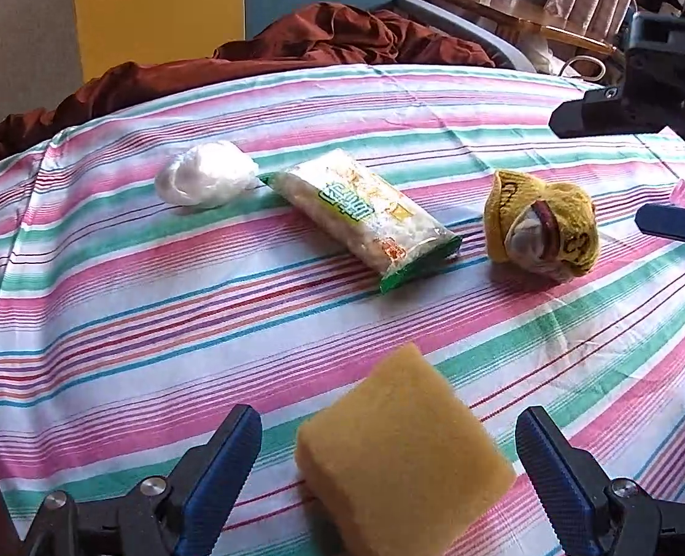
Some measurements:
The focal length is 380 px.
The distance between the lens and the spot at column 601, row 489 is two inches.
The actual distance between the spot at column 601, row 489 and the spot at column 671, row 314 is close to nine inches.
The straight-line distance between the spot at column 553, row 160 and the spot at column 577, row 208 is six inches.
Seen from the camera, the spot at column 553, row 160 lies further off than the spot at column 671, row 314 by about four inches.
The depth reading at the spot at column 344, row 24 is nineteen inches.
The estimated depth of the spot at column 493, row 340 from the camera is seven inches.
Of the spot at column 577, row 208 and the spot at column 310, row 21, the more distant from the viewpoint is the spot at column 310, row 21.
